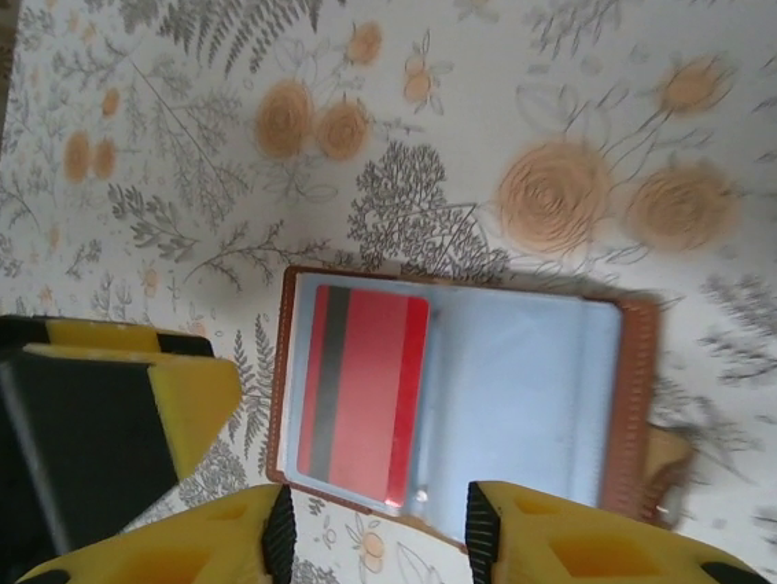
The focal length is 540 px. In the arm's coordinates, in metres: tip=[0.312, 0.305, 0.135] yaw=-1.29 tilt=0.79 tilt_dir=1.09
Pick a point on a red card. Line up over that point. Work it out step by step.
Red card: pixel (368, 333)
Spot straight below the gripper: (566, 423)
Gap right in the picture ≈ -0.078 m
Gap up in the picture ≈ 0.032 m
Picture right, in the arm's axes = (cos(yaw), sin(yaw)) = (cos(-1.29), sin(-1.29)) = (0.277, -0.961)
Picture up, in the arm's axes = (-sin(yaw), cos(yaw)) = (0.961, 0.277)
Move = gap right × picture right + gap up × picture up = -0.078 × (0.277, -0.961) + 0.032 × (0.961, 0.277) = (0.009, 0.084) m
Goal = tip + move = (0.312, 0.305) + (0.009, 0.084) = (0.321, 0.389) m
Length of the move = √(0.009² + 0.084²) = 0.084 m
Lined up before the move (within 0.02 m)? 0.084 ≥ 0.02, so no
